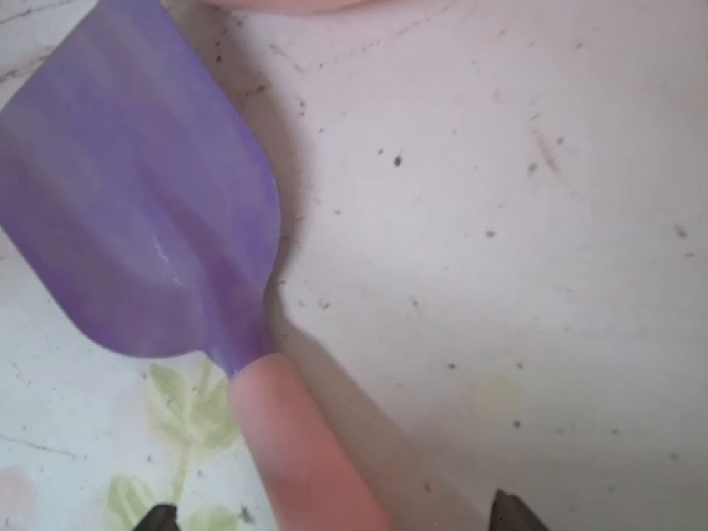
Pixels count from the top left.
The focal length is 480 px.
What's the grasp width for the purple spade at (120, 178)?
About 68 millimetres
how long is the purple spade at (120, 178)
About 97 millimetres
What depth does the camera see the purple spade at (120, 178) at?
About 132 millimetres
